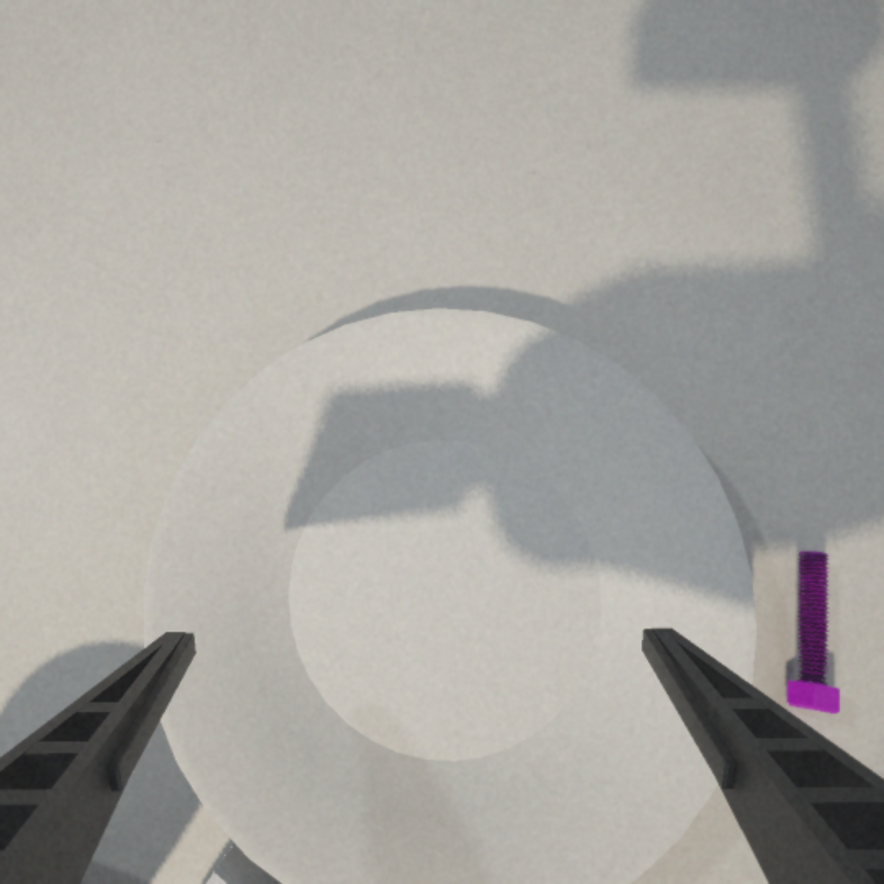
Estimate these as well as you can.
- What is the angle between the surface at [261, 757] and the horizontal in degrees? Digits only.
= 32
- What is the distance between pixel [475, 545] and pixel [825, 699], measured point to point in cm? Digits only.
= 10.2
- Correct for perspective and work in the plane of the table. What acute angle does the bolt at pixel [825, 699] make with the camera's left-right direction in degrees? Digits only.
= 81
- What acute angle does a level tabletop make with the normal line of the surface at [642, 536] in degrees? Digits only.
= 59
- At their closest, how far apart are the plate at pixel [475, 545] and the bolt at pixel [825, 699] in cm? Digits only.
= 2.4
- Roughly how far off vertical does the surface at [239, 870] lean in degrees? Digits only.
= 0
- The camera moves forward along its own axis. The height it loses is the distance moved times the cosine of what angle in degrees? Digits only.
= 17
